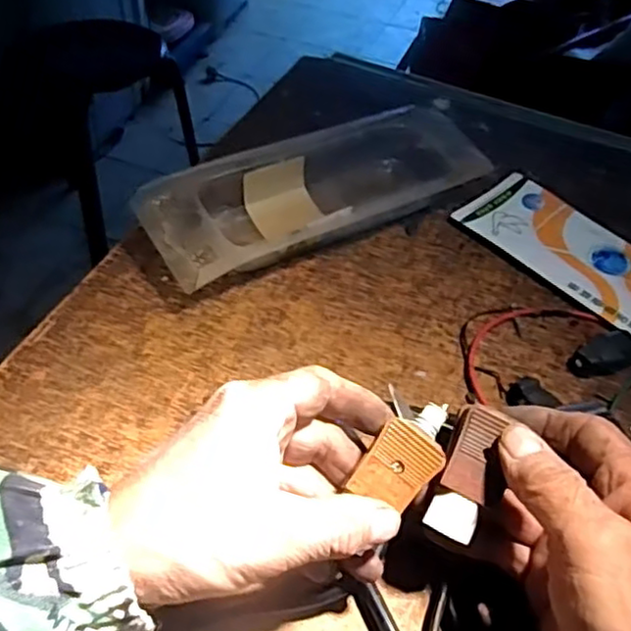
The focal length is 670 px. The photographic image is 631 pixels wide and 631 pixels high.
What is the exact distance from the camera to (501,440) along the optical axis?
286 mm

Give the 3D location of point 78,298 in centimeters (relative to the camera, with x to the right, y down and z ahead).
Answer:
(-14.9, -1.0, 41.9)

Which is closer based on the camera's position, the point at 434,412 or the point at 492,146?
the point at 434,412

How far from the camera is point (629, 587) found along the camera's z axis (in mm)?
224

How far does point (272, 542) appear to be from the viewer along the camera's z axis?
0.24 m

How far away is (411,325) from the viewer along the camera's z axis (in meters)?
0.43

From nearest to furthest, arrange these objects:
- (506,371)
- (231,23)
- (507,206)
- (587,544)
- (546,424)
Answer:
1. (587,544)
2. (546,424)
3. (506,371)
4. (507,206)
5. (231,23)

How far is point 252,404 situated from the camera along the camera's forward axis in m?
0.27

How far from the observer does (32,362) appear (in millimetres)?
384

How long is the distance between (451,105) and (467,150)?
113 mm

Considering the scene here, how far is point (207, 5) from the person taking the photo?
232.7cm

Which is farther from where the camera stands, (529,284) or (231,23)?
(231,23)

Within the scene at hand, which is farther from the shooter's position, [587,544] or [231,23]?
[231,23]

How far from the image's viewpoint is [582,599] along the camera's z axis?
227mm

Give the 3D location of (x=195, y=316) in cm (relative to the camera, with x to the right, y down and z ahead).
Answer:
(-7.6, 0.2, 41.9)

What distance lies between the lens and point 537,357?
0.42 meters

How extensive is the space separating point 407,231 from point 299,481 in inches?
9.59

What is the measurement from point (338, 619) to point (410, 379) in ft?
0.49

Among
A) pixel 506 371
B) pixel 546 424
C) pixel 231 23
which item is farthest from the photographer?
pixel 231 23

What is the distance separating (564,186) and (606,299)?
0.12 m

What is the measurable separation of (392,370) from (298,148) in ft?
0.59

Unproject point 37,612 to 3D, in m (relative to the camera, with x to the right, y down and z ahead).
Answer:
(-0.091, 0.098, 0.213)

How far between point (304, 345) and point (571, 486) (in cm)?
19.6
